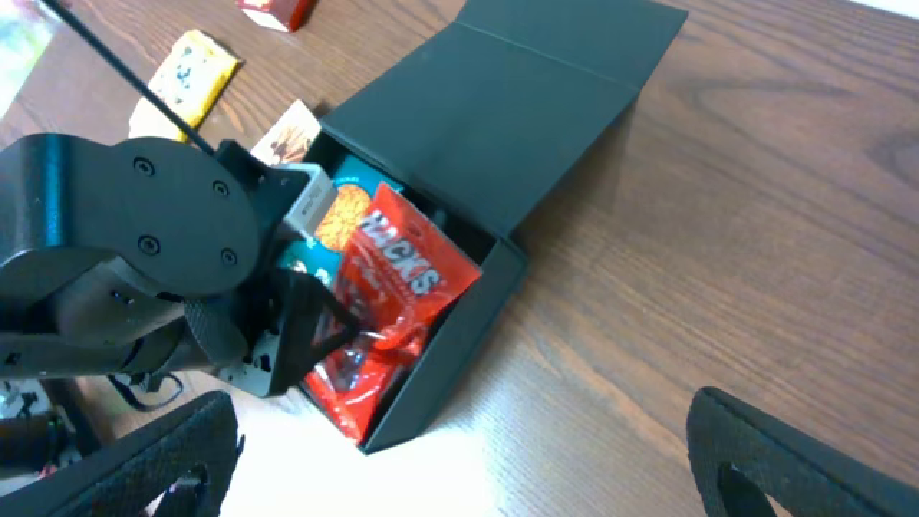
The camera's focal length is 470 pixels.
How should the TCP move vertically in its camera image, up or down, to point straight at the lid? up
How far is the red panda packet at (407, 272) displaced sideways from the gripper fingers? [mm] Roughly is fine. left 35
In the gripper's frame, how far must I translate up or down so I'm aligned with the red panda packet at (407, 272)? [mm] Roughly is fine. down 73
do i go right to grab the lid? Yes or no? yes
